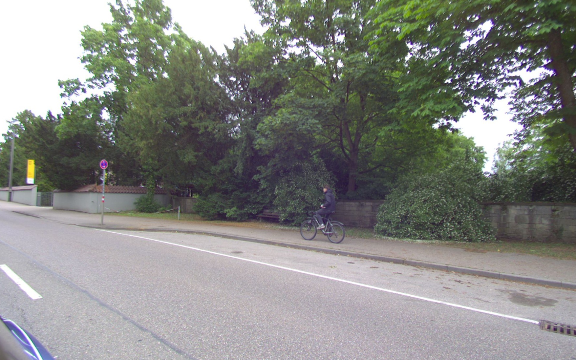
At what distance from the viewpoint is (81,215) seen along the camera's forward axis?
22619mm

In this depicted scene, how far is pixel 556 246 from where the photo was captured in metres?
9.88

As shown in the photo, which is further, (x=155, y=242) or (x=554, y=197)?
(x=554, y=197)

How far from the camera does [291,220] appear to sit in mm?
15278

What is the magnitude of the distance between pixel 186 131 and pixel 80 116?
28.1 feet

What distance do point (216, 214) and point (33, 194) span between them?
2842 cm

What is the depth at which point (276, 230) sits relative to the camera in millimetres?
14398

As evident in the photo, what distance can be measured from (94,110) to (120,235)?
12761mm

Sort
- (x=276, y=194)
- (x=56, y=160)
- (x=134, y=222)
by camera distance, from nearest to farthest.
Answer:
1. (x=276, y=194)
2. (x=134, y=222)
3. (x=56, y=160)

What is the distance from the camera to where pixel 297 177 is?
1569cm

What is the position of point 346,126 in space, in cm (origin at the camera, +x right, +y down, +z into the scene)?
(302, -270, 1692)

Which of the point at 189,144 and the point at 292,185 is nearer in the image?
the point at 292,185

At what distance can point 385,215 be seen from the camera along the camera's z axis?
12.2 meters

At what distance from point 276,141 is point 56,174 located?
22.4 metres

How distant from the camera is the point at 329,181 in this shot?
18.1 meters

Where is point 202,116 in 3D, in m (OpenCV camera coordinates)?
(-4.49, -3.27, 17.41)

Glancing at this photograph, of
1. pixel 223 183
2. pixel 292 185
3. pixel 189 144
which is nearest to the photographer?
pixel 292 185

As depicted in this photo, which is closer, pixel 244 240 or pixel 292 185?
pixel 244 240

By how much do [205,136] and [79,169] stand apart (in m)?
13.5

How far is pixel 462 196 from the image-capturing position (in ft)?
37.2

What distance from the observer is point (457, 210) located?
1112cm

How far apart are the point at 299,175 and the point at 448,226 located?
736 cm

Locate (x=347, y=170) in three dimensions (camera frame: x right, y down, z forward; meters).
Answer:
(3.24, -0.50, 17.71)
